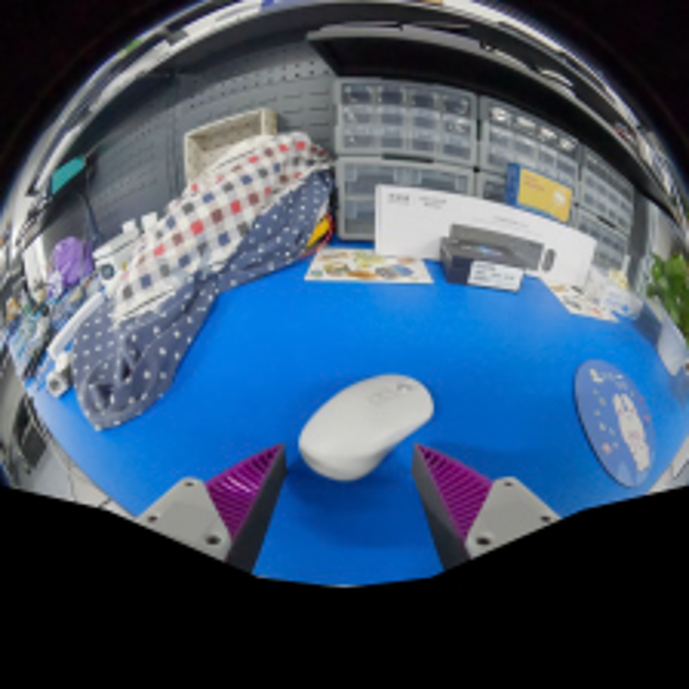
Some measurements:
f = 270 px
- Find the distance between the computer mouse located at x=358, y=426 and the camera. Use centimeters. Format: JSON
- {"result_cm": 19.0}
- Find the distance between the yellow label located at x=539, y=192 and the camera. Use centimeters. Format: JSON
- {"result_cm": 34.7}
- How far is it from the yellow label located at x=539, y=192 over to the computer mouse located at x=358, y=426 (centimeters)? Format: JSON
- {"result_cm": 53.2}
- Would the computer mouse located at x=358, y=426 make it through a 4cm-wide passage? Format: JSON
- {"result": false}
